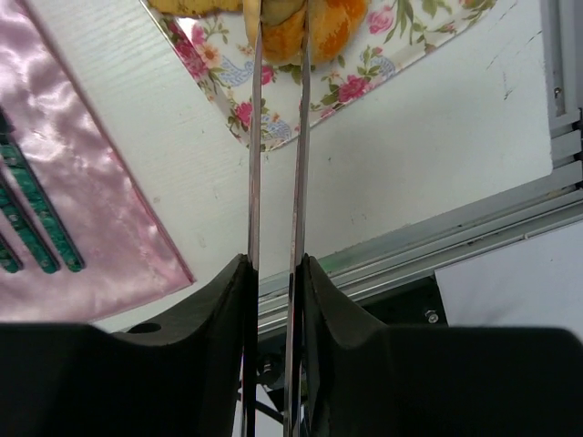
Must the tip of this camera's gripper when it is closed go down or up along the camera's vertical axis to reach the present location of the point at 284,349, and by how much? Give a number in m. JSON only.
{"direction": "down", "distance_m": 0.113}

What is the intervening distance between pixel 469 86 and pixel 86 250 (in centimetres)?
34.7

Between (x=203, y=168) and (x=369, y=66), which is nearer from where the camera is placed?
(x=369, y=66)

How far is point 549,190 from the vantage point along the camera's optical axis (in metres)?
0.331

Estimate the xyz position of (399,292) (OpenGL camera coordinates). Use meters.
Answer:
(0.105, -0.067, -0.348)

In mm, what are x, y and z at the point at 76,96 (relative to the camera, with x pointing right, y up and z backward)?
(-156, 92, -257)

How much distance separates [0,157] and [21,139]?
22 millimetres

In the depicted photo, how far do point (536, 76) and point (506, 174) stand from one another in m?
0.080

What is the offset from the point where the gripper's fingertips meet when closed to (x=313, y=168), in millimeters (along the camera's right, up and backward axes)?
(24, 62, -146)

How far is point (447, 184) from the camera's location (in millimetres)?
309

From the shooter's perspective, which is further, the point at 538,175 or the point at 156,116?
the point at 538,175

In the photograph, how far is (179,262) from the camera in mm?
321

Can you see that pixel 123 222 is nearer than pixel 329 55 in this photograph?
No

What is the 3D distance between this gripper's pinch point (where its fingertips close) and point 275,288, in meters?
0.201

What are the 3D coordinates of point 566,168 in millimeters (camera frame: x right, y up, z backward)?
(251, 50, -323)

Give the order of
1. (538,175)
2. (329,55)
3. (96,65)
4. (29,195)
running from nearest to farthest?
(329,55)
(96,65)
(29,195)
(538,175)

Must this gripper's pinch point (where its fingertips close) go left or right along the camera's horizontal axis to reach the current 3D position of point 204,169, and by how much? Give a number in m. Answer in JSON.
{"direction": "left", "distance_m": 0.065}

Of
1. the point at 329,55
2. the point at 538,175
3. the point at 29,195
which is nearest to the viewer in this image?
the point at 329,55

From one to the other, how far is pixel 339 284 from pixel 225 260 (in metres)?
0.114

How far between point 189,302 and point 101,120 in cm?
23.4

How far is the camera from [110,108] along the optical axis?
0.267 m

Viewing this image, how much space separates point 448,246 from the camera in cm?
34.3

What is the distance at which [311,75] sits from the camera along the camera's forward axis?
26.4 centimetres

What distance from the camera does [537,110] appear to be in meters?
0.288

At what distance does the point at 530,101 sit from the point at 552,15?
6.3cm

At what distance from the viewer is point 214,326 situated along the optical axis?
8.0 cm

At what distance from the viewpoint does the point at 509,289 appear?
0.355m
